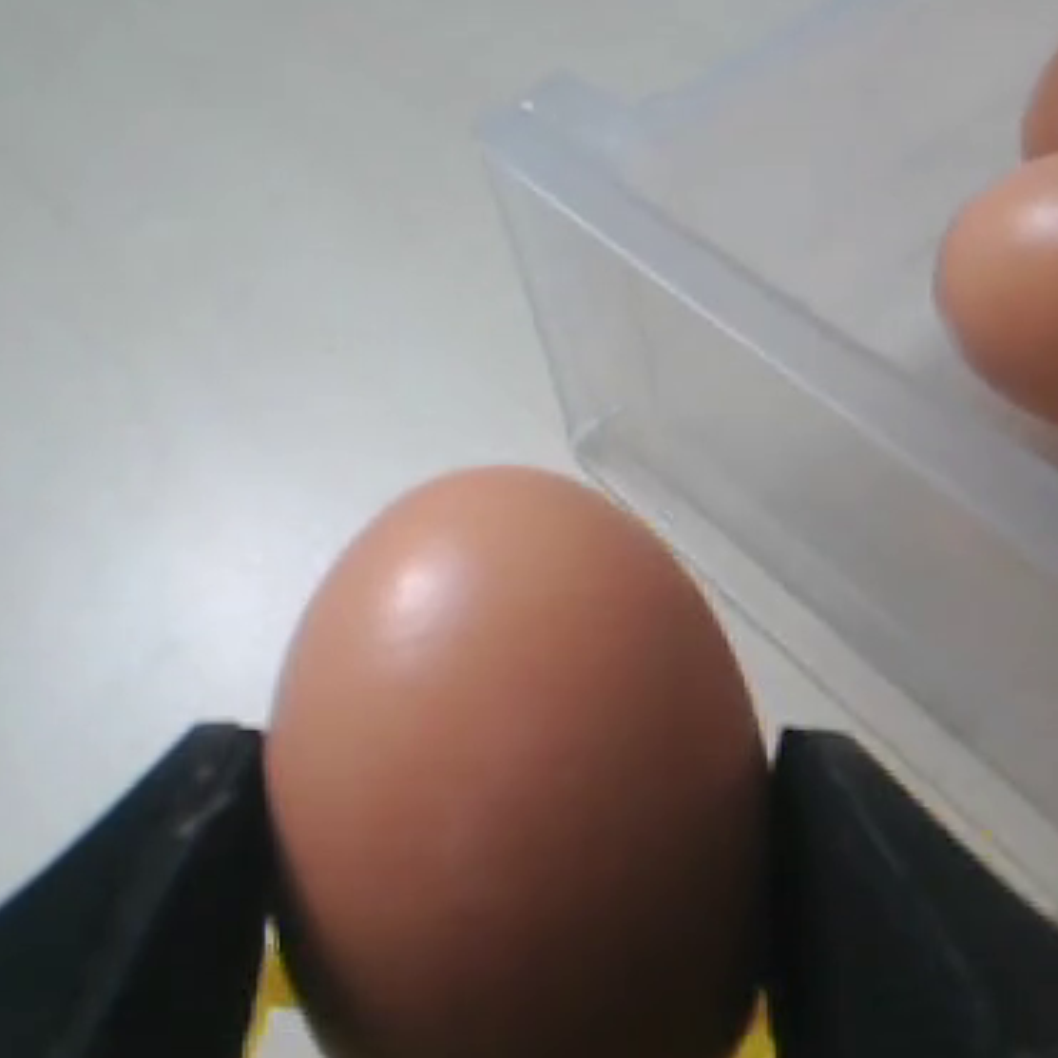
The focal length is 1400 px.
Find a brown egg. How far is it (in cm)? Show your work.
Pixel: (514, 759)
Edges: (278, 831), (765, 831)
Apparent span = 765 - 278 = 487 px
Real span ≈ 3.7 cm
Distance = focal length × real span / apparent span = 1400 × 3.7 / 487 = 10.6 cm
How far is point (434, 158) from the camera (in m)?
0.325
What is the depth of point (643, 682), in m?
0.102
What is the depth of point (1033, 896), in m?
0.185
